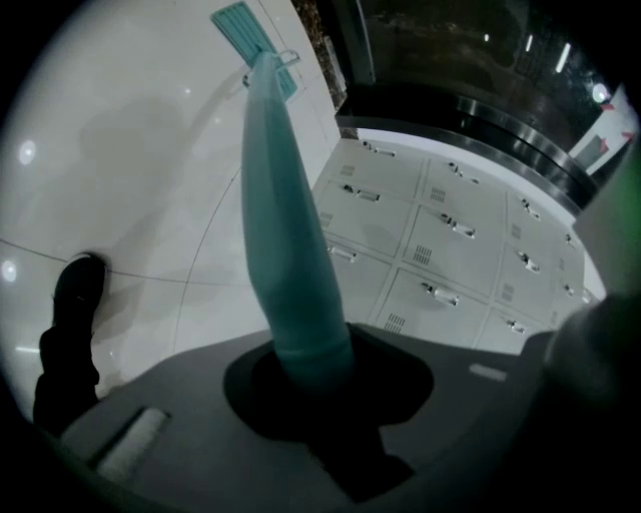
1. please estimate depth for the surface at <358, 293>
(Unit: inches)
21.0
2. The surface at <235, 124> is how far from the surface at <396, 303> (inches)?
28.8
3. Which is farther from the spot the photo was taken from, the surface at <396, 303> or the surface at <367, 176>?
surface at <367, 176>
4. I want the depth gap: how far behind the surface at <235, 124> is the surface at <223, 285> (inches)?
6.3
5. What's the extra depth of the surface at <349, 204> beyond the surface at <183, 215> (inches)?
13.1
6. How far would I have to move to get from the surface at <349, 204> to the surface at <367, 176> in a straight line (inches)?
6.4
